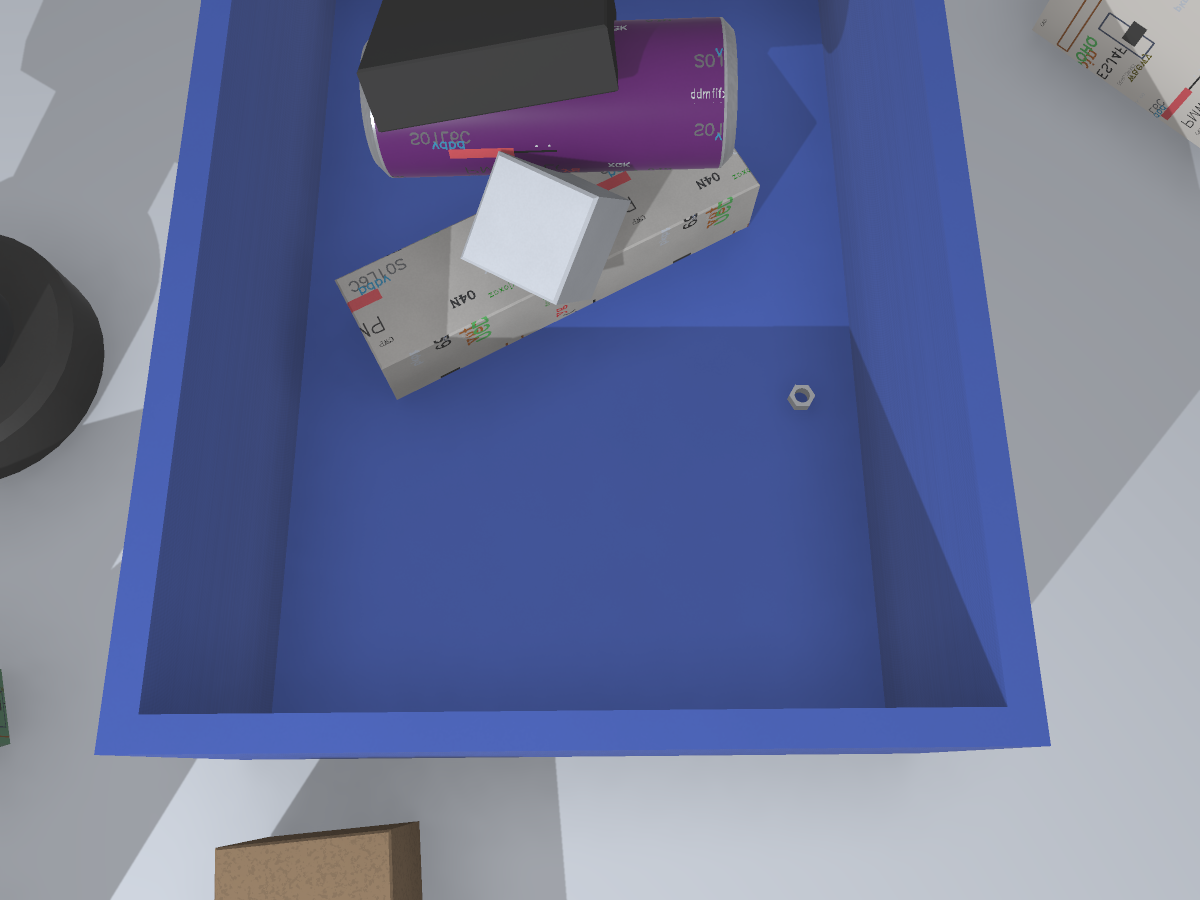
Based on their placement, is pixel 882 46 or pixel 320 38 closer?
pixel 882 46

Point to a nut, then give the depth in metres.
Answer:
(803,390), 0.424 metres

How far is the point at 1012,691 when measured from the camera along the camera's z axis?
27.5cm

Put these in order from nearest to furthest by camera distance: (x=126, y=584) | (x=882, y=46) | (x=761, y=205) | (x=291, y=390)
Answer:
(x=126, y=584) → (x=882, y=46) → (x=291, y=390) → (x=761, y=205)

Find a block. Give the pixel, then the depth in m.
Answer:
[544, 230], 0.357 m

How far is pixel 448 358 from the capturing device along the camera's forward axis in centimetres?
41.4

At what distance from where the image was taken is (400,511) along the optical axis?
40.9cm

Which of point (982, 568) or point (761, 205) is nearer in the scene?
point (982, 568)

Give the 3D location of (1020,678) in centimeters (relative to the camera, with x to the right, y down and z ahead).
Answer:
(11.7, 6.4, 27.6)

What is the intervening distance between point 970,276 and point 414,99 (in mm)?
193

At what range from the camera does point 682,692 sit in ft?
1.273

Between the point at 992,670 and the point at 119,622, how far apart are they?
0.248 metres

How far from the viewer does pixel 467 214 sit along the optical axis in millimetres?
453

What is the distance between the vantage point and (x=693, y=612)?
0.398 metres

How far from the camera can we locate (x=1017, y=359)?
1.431 feet

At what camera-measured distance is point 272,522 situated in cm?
38.6

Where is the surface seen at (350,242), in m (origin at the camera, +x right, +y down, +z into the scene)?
(-0.113, -0.094, 0.448)

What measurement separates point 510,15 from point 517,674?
0.242 m

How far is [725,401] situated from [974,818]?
0.625 feet
